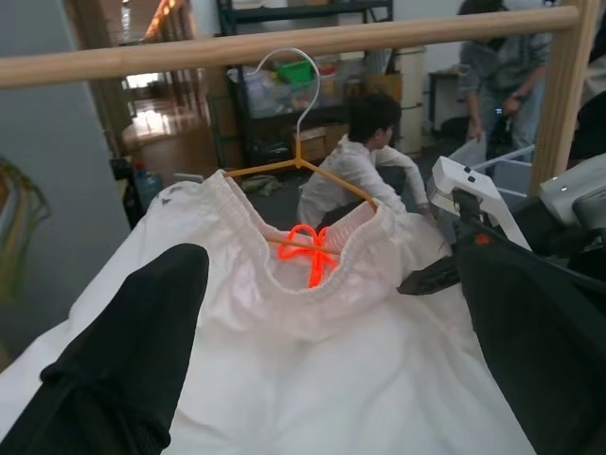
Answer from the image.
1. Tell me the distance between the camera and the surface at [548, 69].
48.2 centimeters
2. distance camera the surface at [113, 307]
6.9 centimeters
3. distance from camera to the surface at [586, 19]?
42.8 centimeters
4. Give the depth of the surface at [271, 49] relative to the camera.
35.3 centimeters
